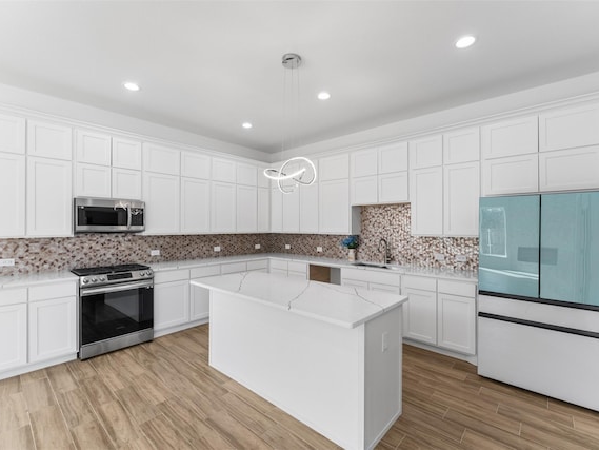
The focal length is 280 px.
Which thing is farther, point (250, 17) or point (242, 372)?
point (242, 372)

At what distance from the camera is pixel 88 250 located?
3734mm

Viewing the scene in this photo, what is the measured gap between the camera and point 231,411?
2.36 metres

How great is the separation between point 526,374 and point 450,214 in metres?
1.78

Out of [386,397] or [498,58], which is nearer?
[386,397]

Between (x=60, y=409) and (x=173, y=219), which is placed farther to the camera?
(x=173, y=219)

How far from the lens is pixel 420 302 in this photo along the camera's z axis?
3.49 m

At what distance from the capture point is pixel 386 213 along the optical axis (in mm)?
4438

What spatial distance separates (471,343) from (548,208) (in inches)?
62.9

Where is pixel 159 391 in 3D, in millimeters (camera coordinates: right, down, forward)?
(-1296, 1539, 2621)

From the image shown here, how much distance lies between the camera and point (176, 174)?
433 centimetres

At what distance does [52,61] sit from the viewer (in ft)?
8.93

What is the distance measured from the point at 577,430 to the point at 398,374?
1.35 meters

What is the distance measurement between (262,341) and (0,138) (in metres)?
3.38

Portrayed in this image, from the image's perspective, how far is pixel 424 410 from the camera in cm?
238

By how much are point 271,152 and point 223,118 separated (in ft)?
6.73

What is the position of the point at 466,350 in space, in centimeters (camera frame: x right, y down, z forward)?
(186, 139, 316)

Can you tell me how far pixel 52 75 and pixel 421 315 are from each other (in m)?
4.93

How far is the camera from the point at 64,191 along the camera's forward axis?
3.32 metres

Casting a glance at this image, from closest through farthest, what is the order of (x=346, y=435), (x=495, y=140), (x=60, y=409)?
(x=346, y=435) < (x=60, y=409) < (x=495, y=140)

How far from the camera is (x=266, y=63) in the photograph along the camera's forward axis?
2.75m

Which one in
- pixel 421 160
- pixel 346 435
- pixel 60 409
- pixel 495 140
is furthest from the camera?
pixel 421 160

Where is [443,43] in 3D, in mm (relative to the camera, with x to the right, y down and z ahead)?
(1238, -1554, 2447)
